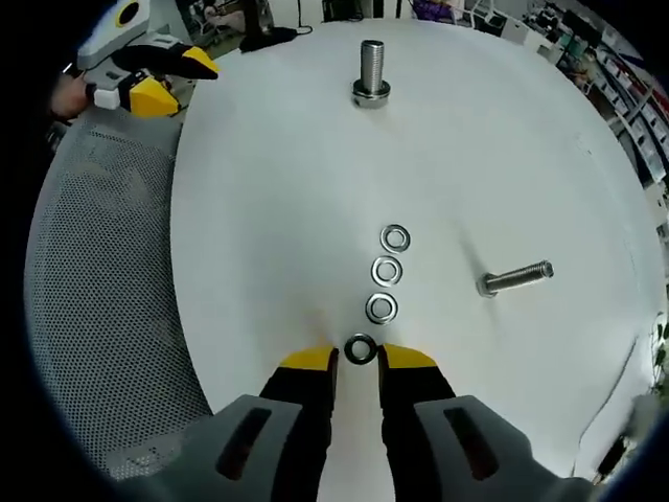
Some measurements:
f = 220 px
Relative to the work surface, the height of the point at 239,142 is 0.000m.
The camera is 0.137m above the work surface.
